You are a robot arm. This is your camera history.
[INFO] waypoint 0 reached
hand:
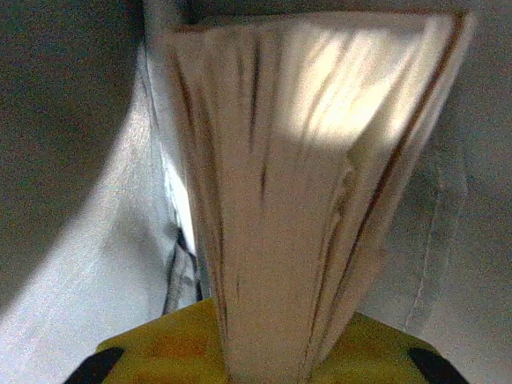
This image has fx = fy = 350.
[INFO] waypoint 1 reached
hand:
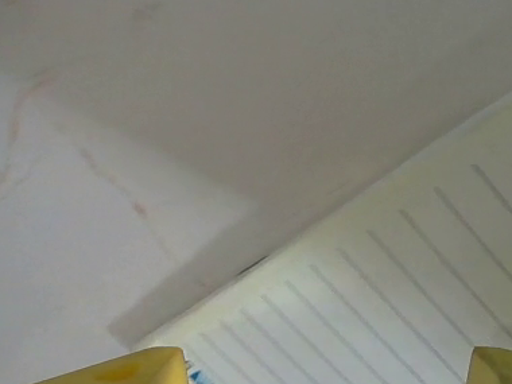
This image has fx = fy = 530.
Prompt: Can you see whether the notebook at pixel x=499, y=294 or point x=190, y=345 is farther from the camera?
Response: point x=190, y=345

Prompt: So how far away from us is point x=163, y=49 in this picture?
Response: about 10.1cm

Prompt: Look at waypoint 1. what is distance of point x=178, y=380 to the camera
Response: about 9.2cm

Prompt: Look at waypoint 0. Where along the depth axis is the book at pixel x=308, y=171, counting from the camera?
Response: about 5.4cm

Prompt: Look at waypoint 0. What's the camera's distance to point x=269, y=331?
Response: about 5.9cm

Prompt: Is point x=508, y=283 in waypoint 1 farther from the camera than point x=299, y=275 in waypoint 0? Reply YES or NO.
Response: YES

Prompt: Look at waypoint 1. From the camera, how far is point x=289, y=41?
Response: about 9.0cm

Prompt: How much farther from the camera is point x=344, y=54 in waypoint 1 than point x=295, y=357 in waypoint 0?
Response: 2.7cm

